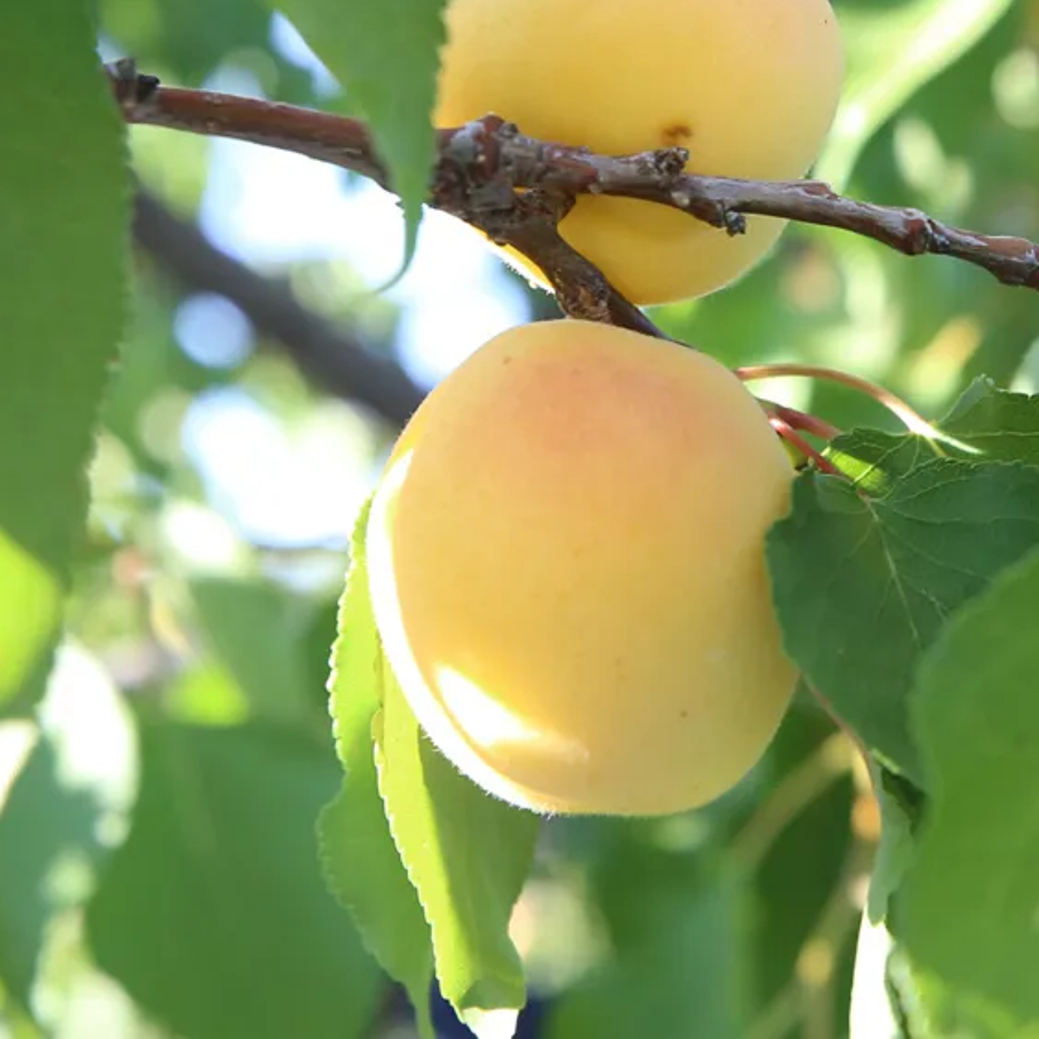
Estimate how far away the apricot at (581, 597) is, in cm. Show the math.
Edge pixels: (581, 319), (581, 816)
Actual span ≈ 4.6 cm
Span in the image = 816 − 319 = 497 px
Focal length ≈ 5660 px
Depth = focal length × actual span ÷ span in the image = 5660 × 4.6 ÷ 497 = 52.4 cm
